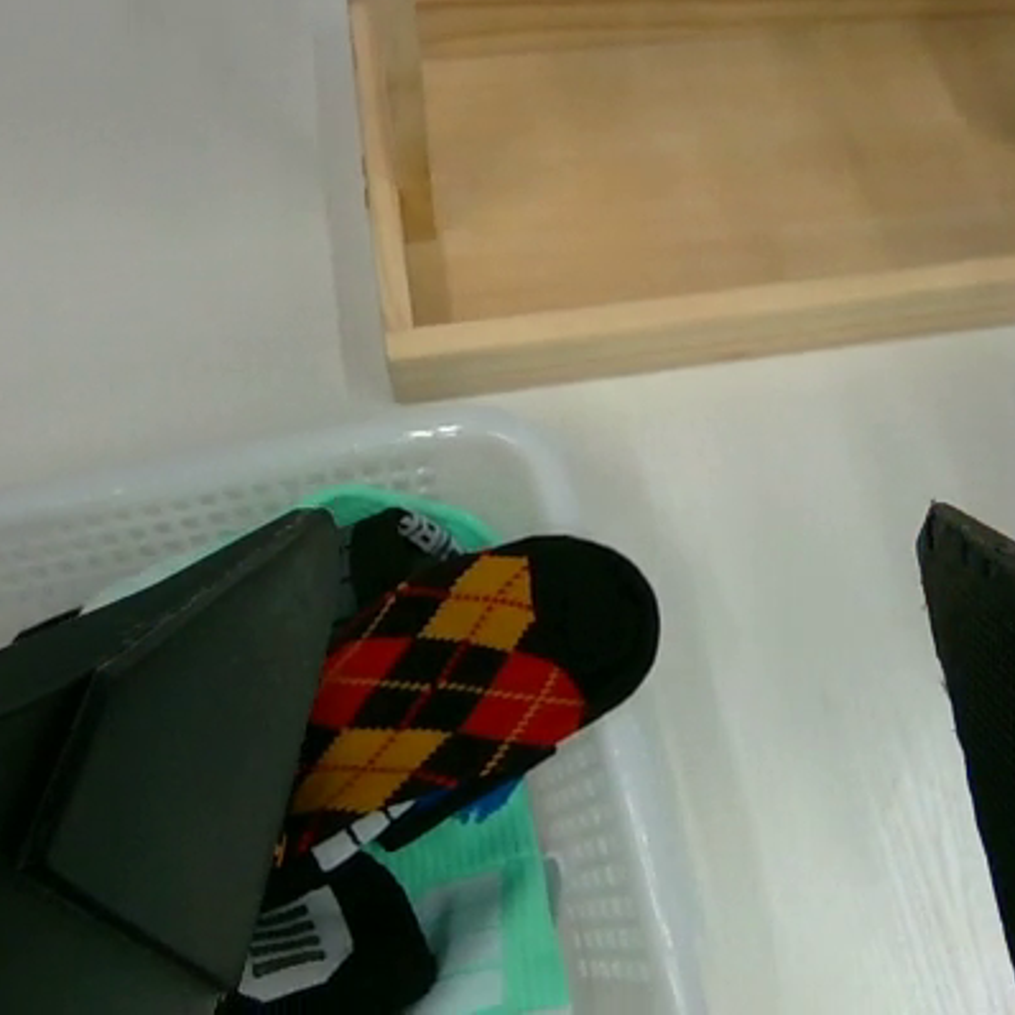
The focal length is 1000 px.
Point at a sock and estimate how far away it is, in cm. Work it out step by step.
Pixel: (455, 684)
Edge pixels: (375, 606), (487, 792)
Size in pixels = sqrt((487 - 375)^2 + (792 - 606)^2) = 217 px
True size: about 7.6 cm
Distance = focal length * true size / size in pixels = 1000 * 7.6 / 217 = 35.0 cm
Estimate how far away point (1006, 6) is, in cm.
65.0
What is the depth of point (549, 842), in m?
0.392
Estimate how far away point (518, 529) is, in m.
0.401
